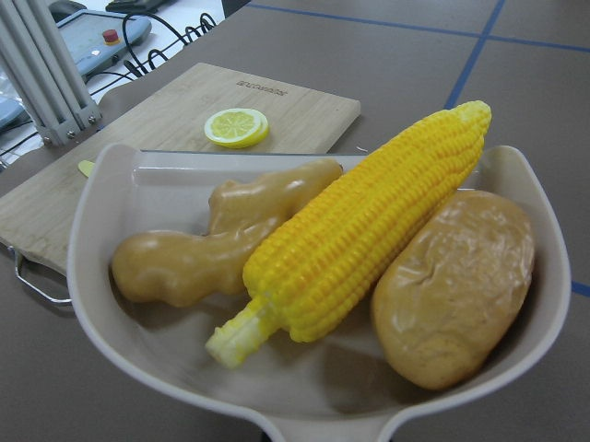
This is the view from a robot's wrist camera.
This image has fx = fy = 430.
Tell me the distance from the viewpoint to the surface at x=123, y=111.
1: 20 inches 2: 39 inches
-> 1
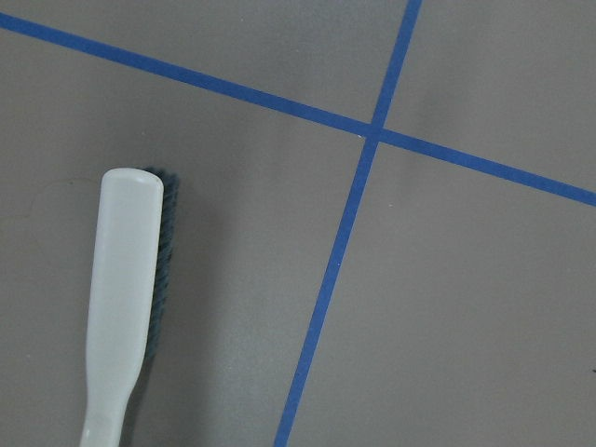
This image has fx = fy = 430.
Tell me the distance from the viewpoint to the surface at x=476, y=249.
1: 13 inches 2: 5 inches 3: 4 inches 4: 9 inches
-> 1
